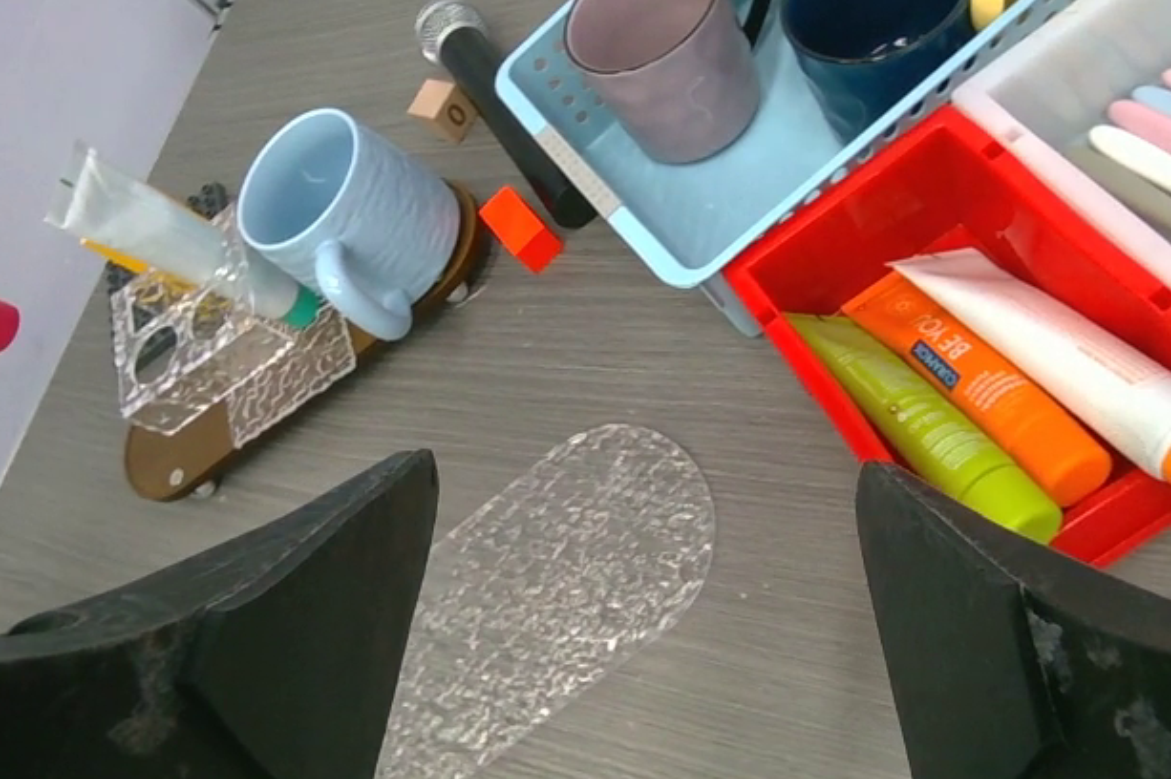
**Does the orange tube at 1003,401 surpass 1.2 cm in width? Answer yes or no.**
yes

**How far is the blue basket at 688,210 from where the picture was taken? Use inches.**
The camera is 18.8 in from the blue basket at 688,210.

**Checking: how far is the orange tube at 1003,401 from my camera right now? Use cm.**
The depth is 31.8 cm.

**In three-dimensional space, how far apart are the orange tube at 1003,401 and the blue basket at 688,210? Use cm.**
It's about 22.3 cm.

